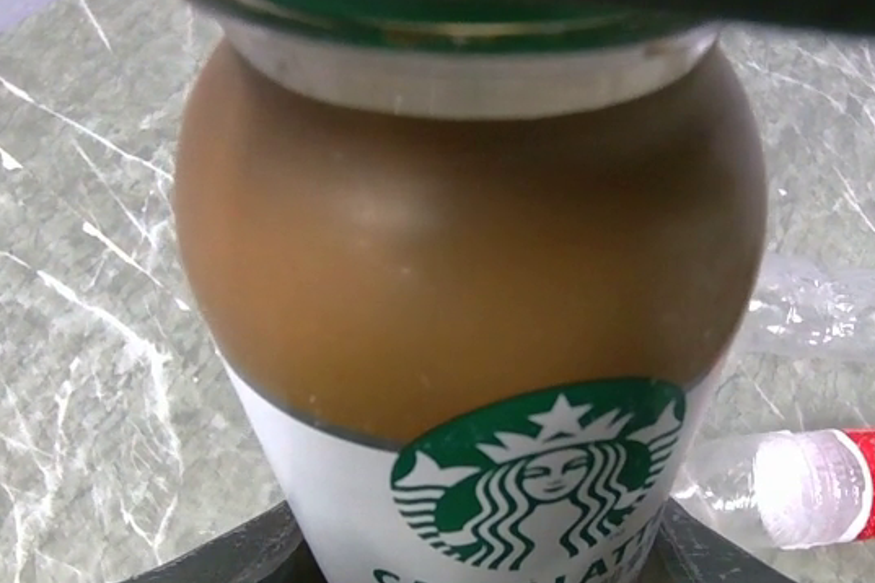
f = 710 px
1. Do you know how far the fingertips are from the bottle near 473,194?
Roughly 104 mm
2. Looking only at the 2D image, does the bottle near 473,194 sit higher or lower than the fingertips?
Higher
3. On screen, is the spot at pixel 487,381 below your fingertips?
No
